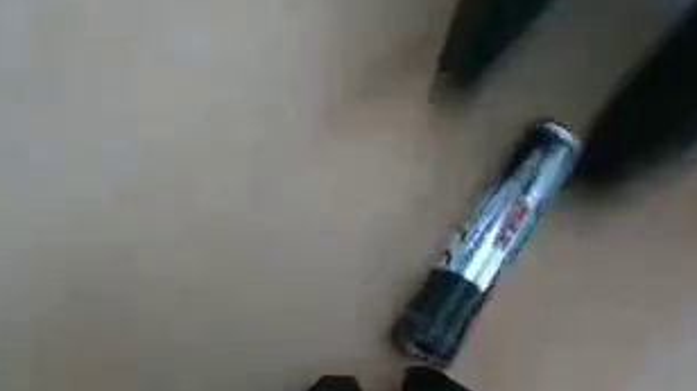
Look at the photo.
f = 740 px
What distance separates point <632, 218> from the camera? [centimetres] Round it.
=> about 11 centimetres
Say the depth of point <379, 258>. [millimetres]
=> about 94 millimetres
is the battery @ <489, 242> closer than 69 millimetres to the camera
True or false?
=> false
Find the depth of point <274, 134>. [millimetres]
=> about 94 millimetres
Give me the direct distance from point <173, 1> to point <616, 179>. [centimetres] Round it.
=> about 7 centimetres
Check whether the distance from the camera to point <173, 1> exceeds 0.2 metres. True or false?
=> false
